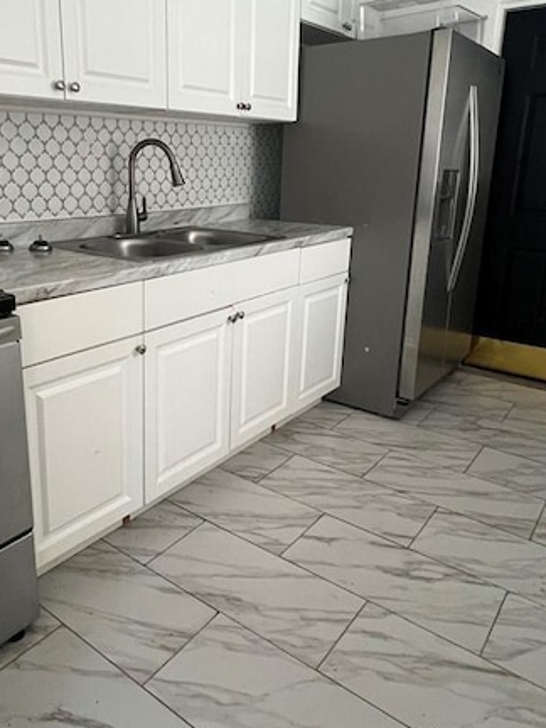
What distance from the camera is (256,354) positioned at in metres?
2.39

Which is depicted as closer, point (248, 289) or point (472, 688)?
point (472, 688)

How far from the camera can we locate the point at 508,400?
335 centimetres

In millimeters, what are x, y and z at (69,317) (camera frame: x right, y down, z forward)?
(-565, -134, 1525)

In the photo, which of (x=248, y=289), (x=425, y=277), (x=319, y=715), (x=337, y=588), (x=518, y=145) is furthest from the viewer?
(x=518, y=145)

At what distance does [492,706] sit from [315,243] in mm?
1754

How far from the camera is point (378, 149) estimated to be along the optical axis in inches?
104

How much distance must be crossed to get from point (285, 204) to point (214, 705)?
2.28 metres

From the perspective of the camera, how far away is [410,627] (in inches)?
68.0

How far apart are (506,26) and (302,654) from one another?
3.28 metres

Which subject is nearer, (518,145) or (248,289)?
(248,289)

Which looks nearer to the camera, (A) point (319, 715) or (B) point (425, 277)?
(A) point (319, 715)

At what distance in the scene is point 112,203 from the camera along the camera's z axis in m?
2.28

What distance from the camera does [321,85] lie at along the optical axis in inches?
107

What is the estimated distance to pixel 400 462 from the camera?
2592 millimetres

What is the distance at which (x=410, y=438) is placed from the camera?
281 cm

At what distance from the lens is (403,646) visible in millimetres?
1663

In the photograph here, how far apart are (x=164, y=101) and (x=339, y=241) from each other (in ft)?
3.63

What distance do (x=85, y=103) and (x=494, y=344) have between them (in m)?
2.90

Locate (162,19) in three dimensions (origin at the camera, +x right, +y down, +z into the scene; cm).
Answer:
(-40, -123, 191)

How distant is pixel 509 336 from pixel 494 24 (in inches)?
69.2

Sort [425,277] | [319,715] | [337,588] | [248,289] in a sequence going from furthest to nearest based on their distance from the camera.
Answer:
[425,277] → [248,289] → [337,588] → [319,715]

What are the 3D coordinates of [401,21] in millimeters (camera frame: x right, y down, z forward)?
(675, -1854, 3024)
